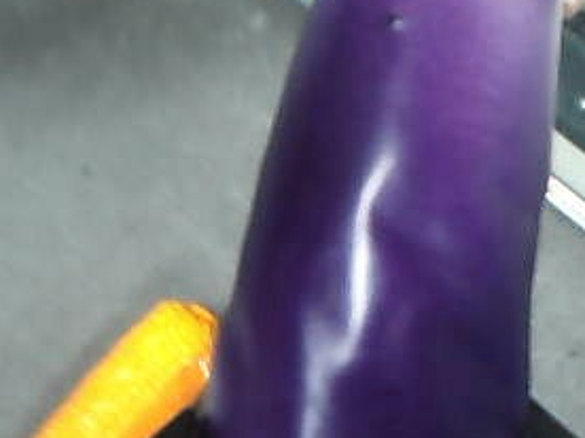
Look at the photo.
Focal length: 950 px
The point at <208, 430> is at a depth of 106 mm.
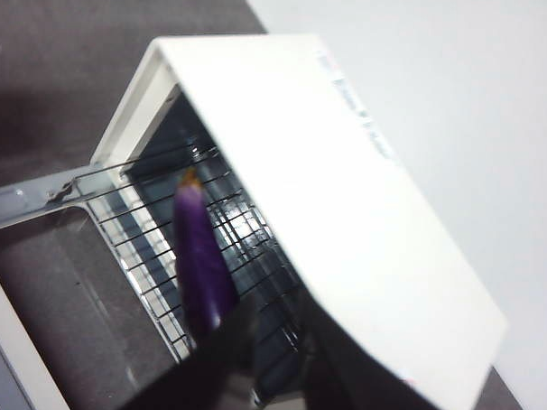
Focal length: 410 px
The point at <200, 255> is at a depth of 344 mm.
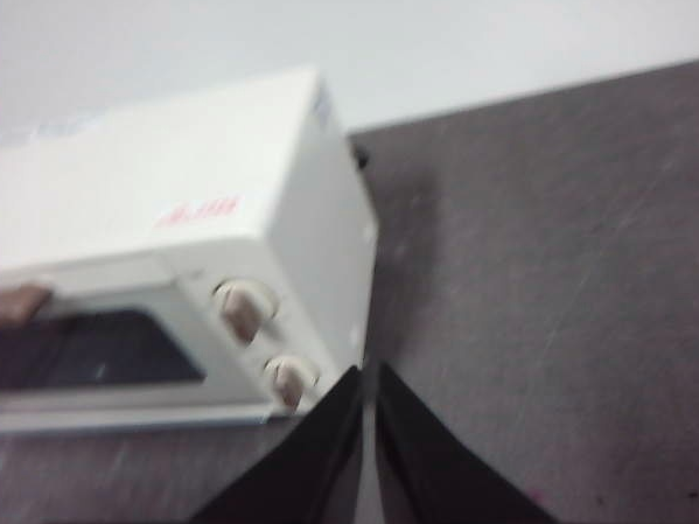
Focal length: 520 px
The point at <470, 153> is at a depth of 623 mm.
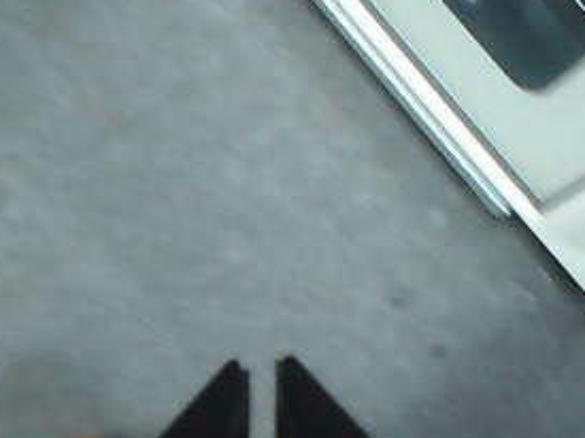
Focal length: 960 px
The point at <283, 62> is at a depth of 395 mm.
